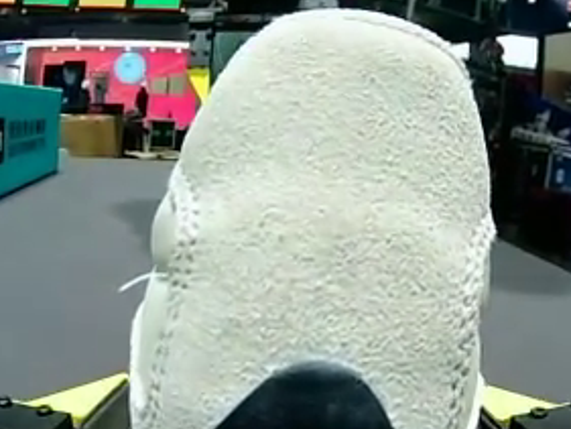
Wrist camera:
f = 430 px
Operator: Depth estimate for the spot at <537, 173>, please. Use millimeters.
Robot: 4102
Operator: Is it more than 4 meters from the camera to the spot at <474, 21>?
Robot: No.
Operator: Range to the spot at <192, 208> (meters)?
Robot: 0.057
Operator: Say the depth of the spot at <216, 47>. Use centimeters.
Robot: 35.8
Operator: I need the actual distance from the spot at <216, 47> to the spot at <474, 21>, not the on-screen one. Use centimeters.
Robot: 266.3
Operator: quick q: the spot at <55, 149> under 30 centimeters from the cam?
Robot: No.
